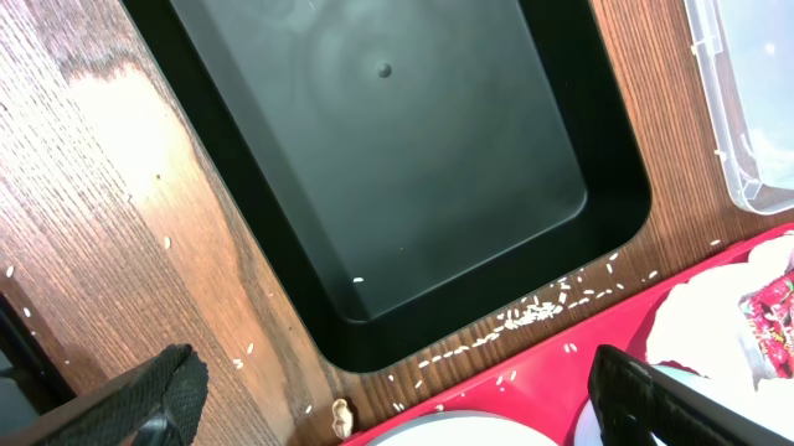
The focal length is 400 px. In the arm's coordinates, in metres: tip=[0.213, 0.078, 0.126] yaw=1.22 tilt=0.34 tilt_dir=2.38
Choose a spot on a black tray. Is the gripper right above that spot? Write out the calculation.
Black tray: pixel (412, 124)
Going straight down, the gripper lands at: (361, 249)
Error right in the image: about 0.028 m
Error up in the image: about 0.069 m
Image right, in the arm's axes = (cos(yaw), sin(yaw)) = (cos(1.22), sin(1.22)) = (0.344, 0.939)
Image up, in the arm's axes = (-sin(yaw), cos(yaw)) = (-0.939, 0.344)
Move = error right * image right + error up * image up = 0.028 * (0.344, 0.939) + 0.069 * (-0.939, 0.344) = (-0.055, 0.050) m
Goal = tip + move = (0.213, 0.078) + (-0.055, 0.050) = (0.158, 0.128) m
Distance to move = sqrt((-0.055)^2 + 0.050^2) = 0.074 m
Lined up (within 0.02 m)? 0.074 >= 0.02, so no
